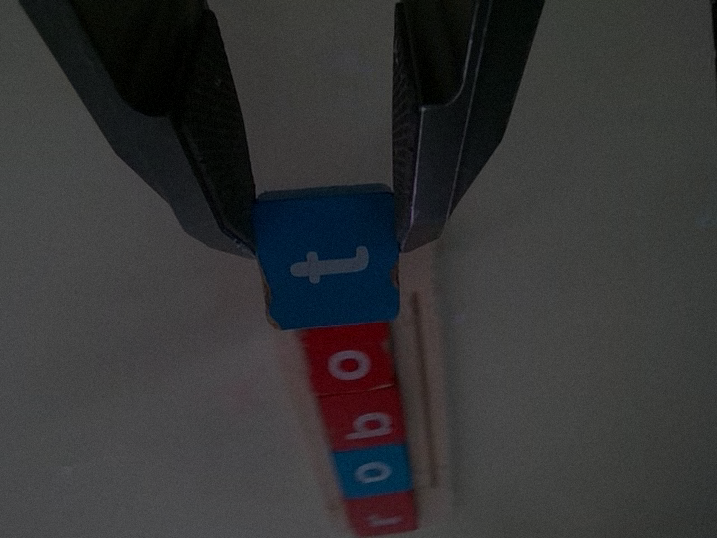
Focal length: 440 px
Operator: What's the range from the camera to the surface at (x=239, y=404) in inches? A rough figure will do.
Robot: 8 in
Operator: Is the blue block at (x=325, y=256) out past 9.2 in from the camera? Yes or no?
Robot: No
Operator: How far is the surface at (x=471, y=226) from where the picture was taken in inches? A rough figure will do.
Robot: 6 in
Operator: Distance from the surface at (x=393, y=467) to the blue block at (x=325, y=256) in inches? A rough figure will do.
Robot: 5 in
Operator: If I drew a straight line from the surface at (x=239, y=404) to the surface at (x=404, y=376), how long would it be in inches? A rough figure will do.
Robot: 3 in
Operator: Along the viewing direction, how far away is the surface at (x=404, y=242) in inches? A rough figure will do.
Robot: 4 in
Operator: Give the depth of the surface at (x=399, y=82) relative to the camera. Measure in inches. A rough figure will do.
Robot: 3 in
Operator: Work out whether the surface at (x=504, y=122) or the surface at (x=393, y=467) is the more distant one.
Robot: The surface at (x=393, y=467)
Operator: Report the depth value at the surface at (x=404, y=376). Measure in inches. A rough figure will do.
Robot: 7 in
